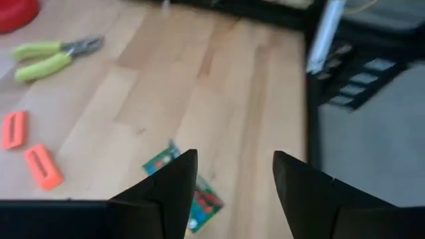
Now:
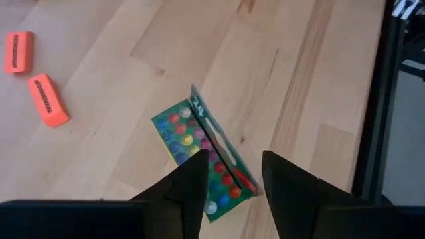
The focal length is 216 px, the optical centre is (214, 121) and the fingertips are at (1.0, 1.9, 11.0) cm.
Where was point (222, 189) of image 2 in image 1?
[198, 208]
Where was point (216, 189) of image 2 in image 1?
[194, 209]
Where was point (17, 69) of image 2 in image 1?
[15, 143]
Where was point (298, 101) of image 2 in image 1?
[253, 144]
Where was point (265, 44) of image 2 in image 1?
[222, 101]
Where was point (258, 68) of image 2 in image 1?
[219, 121]
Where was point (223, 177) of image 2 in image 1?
[198, 200]
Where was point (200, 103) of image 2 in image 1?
[176, 150]
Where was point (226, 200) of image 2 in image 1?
[203, 215]
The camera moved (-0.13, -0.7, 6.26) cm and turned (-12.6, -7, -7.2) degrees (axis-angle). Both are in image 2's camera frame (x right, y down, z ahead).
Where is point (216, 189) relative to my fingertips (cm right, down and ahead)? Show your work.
Same point in image 1: (194, 209)
Lens distortion: small
Corrected for the turn = (194, 209) rotated by (12.6, 7, 7.2) degrees = (214, 156)
Shift in y = 156 − 189 = -33 px
Pixels from centre = 156 − 121 = 35 px
Depth = (focal length × move down − pixels from centre × move ahead) ÷ shift = (216 × (-0.7) − 35 × 6.26) ÷ (-33) = (-151.2 − 219.1) ÷ (-33) = -370.3 ÷ (-33) = 11.2 cm
Right of the camera = (x − centre x) × depth ÷ focal length = (216 − 214) × 11.2 ÷ 216 = 0.1 cm
Down from the camera = (y − centre y) × depth ÷ focal length = (189 − 121) × 11.2 ÷ 216 = 3.5 cm
Offset = (right, down, depth) − fingertips = (0.1, 3.5, 11.2) − (1.0, 1.9, 11.0) = (-0.9, 1.6, 0.2) cm
Would the fingertips close on that exact spot? maybe
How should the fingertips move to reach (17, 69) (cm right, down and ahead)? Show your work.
Same point in image 1: (15, 143)
Lens distortion: small
Corrected for the turn = (15, 143) rotated by (12.6, 7, 7.2) degrees = (59, 74)
Shift in x = 59 − 17 = 42 px
Pixels from centre = 59 − 214 = -155 px
Depth = (focal length × move right − pixels from centre × move ahead) ÷ shift = (216 × (-0.13) − (-155) × 6.26) ÷ 42 = (-28.08 − (-970.3)) ÷ 42 = 942.22 ÷ 42 = 22.4 cm
Right of the camera ≈ -20.7 cm
Down from the camera ≈ -5.5 cm
Offset = (right, down, depth) − fingertips = (-20.7, -5.5, 22.4) − (1.0, 1.9, 11.0) = (-21.7, -7.4, 11.4) cm
Would the fingertips close on that exact spot? no
